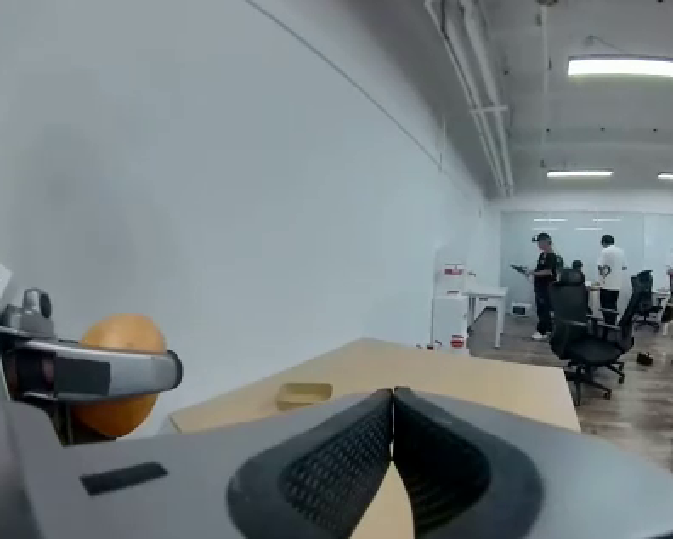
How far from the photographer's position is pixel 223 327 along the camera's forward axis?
31.00 inches

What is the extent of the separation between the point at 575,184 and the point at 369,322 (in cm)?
496.2

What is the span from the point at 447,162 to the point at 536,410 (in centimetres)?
243.1

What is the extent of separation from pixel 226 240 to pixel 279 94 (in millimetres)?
555

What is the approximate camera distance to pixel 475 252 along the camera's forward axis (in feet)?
11.479

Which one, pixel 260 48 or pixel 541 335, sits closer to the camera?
pixel 260 48

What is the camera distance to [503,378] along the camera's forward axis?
0.779 metres

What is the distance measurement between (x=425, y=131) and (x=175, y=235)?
1.957 metres

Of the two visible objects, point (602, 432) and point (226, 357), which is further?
point (602, 432)

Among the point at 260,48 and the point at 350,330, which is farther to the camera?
the point at 350,330

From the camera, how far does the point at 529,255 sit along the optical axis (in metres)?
4.005

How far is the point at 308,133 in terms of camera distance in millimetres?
967

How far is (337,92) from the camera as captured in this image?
1.053 m

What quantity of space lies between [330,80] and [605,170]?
450.4 centimetres

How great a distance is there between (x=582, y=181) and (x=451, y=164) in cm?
339.7

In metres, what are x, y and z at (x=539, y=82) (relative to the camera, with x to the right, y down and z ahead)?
(2.434, -2.413, 2.114)

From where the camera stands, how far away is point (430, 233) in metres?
2.050

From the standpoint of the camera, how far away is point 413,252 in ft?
5.985

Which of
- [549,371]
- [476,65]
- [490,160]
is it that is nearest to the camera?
[549,371]

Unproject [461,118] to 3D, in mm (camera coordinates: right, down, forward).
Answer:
(1531, -1976, 2723)

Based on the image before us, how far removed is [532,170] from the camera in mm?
3783

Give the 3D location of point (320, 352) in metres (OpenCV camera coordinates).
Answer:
(-0.078, 0.368, 1.131)

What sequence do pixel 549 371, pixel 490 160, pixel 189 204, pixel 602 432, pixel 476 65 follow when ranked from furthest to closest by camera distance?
pixel 490 160, pixel 476 65, pixel 602 432, pixel 549 371, pixel 189 204
